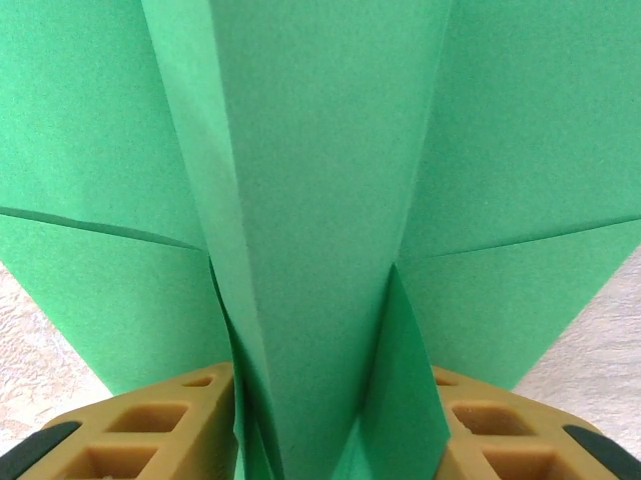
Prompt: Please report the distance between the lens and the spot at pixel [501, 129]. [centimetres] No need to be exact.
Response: 8

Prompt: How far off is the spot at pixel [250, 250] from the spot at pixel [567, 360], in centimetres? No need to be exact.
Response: 8

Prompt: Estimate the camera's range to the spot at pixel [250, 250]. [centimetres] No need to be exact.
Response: 6

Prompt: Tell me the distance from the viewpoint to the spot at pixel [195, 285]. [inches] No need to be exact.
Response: 3

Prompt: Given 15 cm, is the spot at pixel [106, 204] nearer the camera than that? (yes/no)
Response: Yes.

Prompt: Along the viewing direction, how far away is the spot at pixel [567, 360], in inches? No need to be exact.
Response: 4

